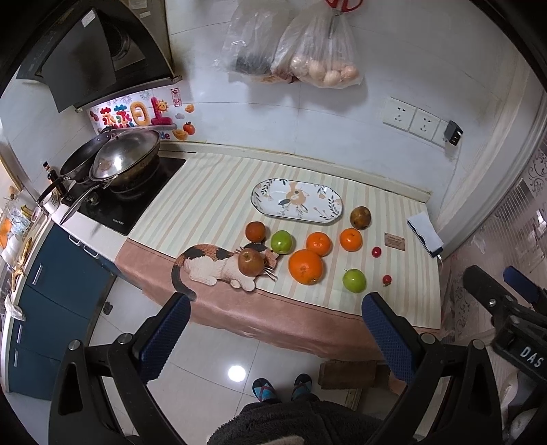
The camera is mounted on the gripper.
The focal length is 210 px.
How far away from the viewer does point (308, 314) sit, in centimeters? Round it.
Seen from the camera, point (308, 314) lies at a depth of 45 centimeters.
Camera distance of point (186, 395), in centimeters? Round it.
The estimated depth of point (186, 395) from the camera is 87 centimeters.
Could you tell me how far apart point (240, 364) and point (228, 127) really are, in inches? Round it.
In the real scene, point (240, 364) and point (228, 127) are separated by 47 inches, point to point.
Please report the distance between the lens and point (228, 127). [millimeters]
The estimated depth of point (228, 127) from the camera is 689 millimeters.
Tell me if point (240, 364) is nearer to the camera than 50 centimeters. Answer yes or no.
No
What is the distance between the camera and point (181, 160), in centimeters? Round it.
Along the camera's viewing axis, point (181, 160) is 77 centimeters out.
